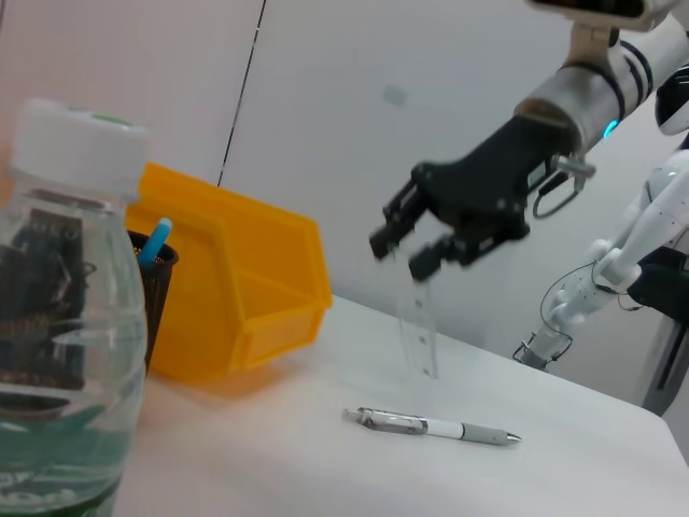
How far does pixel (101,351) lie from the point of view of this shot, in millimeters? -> 171 mm from the camera.
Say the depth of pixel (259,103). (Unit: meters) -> I'd say 0.847 m.
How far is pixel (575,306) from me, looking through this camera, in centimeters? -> 179.5 cm, roughly.
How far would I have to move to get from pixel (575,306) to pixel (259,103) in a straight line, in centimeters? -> Roughly 125.1 cm in a straight line.
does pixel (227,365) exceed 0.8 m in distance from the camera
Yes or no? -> no
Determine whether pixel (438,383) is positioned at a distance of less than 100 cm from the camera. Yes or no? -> yes
